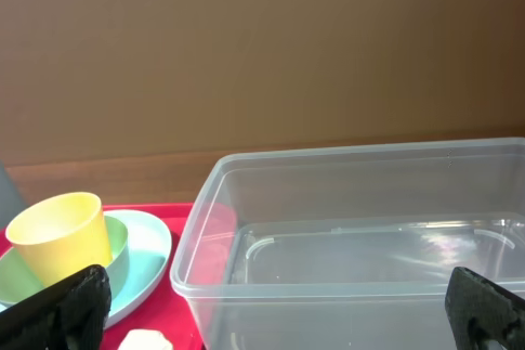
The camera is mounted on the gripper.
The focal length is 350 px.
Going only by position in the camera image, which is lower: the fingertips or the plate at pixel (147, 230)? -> the fingertips
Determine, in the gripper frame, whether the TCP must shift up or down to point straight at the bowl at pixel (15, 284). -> down
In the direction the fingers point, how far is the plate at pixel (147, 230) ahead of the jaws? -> 10.0 inches
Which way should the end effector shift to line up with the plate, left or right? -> left
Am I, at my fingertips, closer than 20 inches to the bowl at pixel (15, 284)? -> yes
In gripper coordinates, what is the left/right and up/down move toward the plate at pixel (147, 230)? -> left: 5.9 inches / down: 6.8 inches
